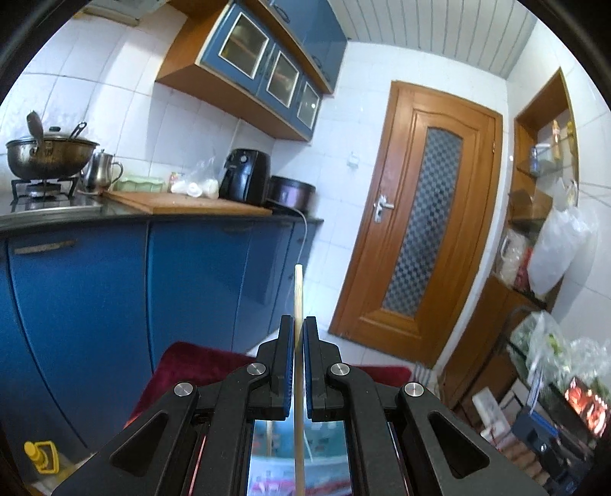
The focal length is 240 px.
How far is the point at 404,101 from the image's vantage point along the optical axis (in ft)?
4.013

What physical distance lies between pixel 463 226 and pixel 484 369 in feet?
3.715

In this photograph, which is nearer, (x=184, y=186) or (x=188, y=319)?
(x=188, y=319)

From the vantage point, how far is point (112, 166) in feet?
2.000

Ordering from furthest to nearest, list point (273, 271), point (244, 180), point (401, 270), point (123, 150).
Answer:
point (401, 270)
point (273, 271)
point (244, 180)
point (123, 150)

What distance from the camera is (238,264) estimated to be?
92.1 cm

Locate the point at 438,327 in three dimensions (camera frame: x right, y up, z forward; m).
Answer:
(0.946, -0.455, 1.375)

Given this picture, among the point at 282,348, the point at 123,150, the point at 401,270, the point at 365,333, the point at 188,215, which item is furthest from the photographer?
the point at 365,333

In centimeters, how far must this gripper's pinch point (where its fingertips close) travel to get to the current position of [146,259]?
55.4

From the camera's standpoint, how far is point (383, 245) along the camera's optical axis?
1449 millimetres

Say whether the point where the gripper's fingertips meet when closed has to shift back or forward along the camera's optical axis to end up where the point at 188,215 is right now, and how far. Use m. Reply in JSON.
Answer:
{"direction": "forward", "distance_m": 0.462}

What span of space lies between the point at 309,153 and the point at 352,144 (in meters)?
0.318

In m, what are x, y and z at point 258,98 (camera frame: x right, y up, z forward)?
(-0.200, 0.768, 0.908)

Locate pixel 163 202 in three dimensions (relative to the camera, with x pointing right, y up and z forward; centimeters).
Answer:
(-36.8, 15.7, 54.4)

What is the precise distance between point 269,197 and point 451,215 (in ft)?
3.830

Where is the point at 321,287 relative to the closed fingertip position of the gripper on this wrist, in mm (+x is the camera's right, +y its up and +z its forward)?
(149, -151, 1554)

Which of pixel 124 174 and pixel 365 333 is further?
pixel 365 333

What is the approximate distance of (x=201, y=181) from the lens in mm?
919

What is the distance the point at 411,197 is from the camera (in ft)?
4.379

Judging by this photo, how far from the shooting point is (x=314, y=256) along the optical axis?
5.481ft

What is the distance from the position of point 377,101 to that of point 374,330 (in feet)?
5.356

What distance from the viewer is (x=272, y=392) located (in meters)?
0.072

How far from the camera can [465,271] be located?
4.148 feet

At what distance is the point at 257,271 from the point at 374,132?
1191mm

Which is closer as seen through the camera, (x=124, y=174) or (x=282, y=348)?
(x=282, y=348)

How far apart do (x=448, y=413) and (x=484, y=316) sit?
4.631ft

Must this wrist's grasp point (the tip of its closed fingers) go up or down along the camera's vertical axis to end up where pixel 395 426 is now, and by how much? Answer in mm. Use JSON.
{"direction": "down", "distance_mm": 23}
